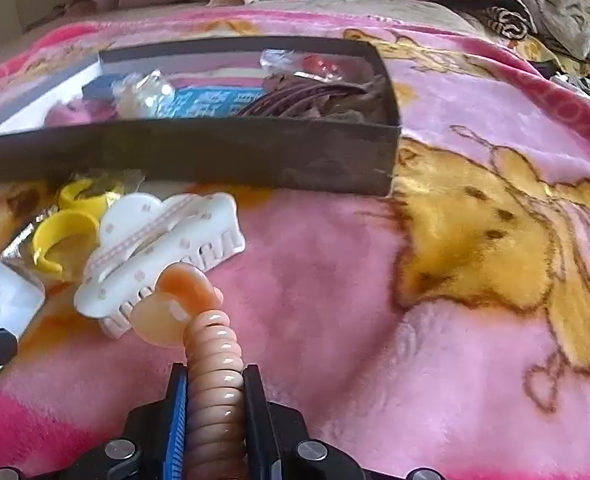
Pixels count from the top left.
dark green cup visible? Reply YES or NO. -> NO.
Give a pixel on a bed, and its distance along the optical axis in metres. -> [495, 279], 0.143 meters
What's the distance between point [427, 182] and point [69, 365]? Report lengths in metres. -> Approx. 0.206 meters.
